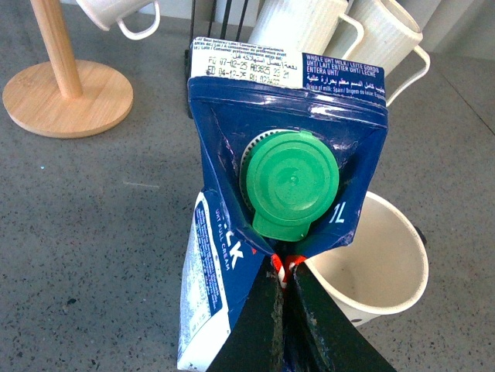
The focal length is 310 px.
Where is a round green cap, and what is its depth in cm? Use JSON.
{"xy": [292, 168], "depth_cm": 9.3}
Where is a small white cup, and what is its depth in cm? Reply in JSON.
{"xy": [375, 277], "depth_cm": 25.7}
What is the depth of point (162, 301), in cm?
24.1
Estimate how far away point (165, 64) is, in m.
0.432
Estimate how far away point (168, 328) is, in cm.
23.0
